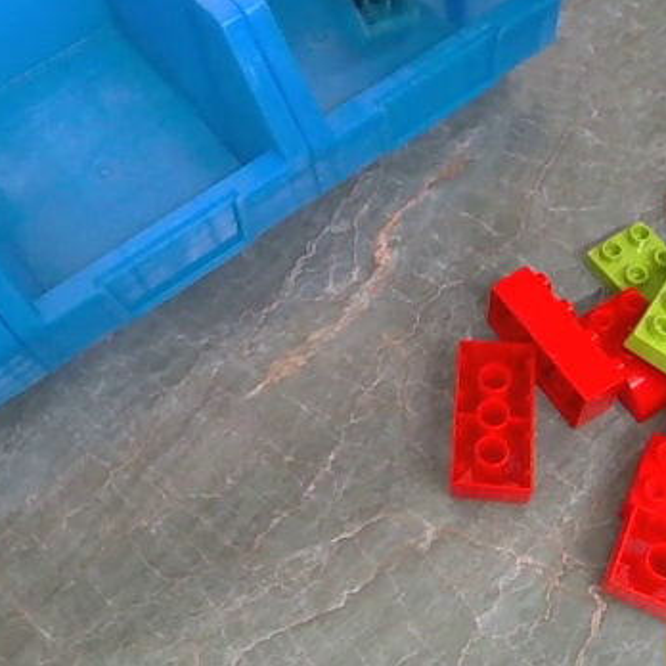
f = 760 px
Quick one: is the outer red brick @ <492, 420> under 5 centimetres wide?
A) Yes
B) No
A) Yes
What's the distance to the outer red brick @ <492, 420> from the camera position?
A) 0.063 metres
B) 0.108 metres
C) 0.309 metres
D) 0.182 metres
C) 0.309 metres
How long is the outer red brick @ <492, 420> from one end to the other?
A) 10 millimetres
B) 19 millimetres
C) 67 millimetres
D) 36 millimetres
C) 67 millimetres
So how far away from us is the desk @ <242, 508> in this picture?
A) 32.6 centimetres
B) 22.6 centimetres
A) 32.6 centimetres
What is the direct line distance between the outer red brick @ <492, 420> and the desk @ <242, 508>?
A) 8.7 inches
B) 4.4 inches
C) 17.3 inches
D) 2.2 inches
B) 4.4 inches
